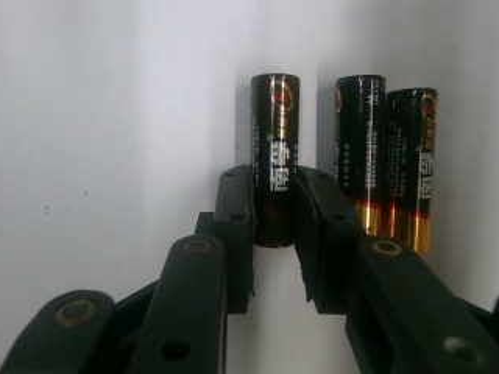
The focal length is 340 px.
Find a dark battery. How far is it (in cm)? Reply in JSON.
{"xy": [275, 88], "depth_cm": 7.9}
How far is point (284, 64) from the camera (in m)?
0.10
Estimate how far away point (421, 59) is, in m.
0.11
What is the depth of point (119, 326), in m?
0.06
